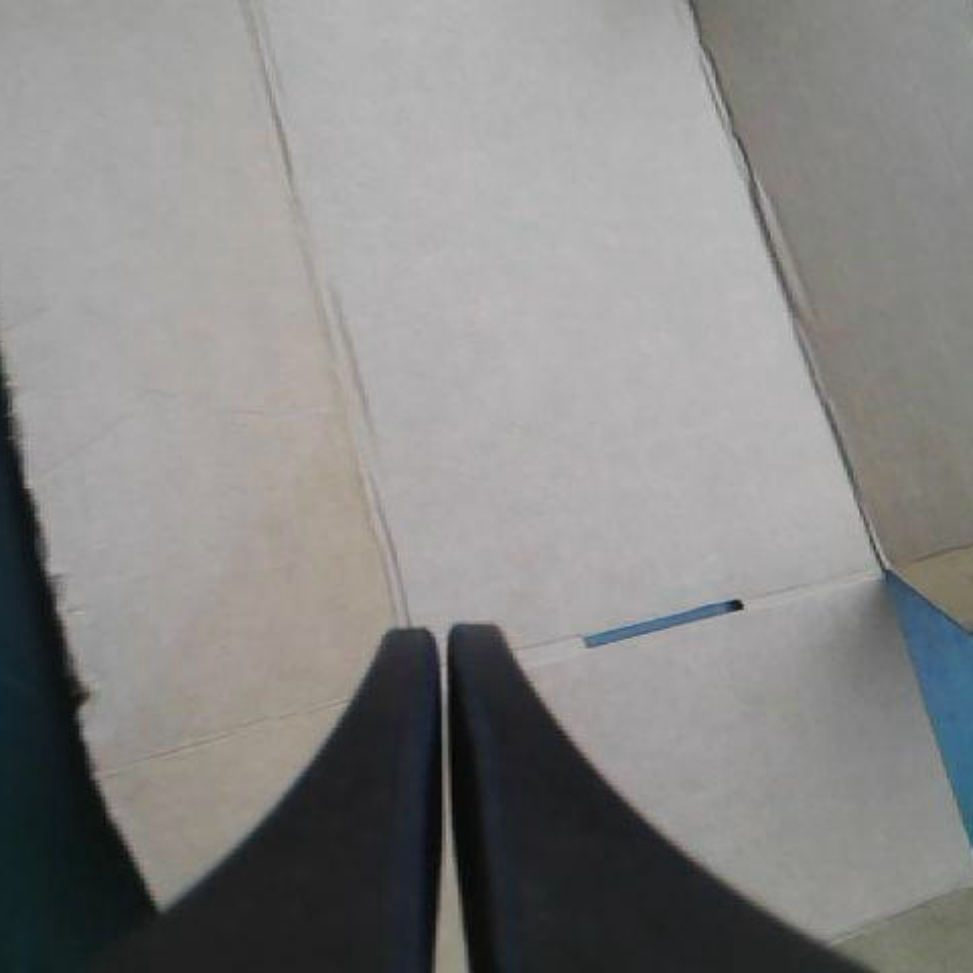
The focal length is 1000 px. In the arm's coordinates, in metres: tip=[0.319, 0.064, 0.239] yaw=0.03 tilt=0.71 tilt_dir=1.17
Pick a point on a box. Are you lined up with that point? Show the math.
Box: at (564, 363)
Where the gripper would land, going straight down: (235, 713)
Offset right in the picture: about 0.105 m
Offset up in the picture: about 0.109 m
Picture right, in the arm's axes = (cos(yaw), sin(yaw)) = (cos(0.03), sin(0.03)) = (1.000, 0.030)
Picture up, in the arm's axes = (-sin(yaw), cos(yaw)) = (-0.030, 1.000)
Move = offset right * picture right + offset up * picture up = 0.105 * (1.000, 0.030) + 0.109 * (-0.030, 1.000) = (0.102, 0.112) m
Target = tip + move = (0.319, 0.064) + (0.102, 0.112) = (0.421, 0.176) m
Distance to move = sqrt(0.102^2 + 0.112^2) = 0.151 m
Lined up (within 0.02 m)? 0.151 >= 0.02, so no
